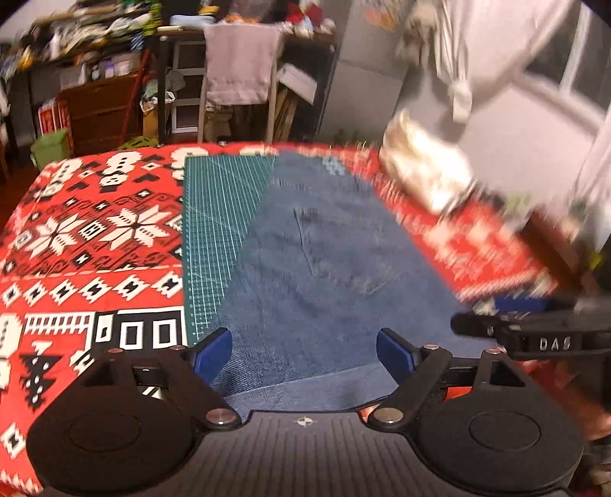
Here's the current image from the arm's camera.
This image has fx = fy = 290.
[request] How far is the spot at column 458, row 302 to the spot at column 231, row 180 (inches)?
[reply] 14.7 in
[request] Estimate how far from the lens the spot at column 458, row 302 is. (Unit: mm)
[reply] 313 mm
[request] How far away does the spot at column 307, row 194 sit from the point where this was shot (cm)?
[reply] 36.5 cm
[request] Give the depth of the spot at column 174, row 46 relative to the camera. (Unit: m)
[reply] 1.216 m
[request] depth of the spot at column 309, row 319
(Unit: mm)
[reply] 264 mm
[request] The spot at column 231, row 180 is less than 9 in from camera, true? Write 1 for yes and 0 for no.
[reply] 0
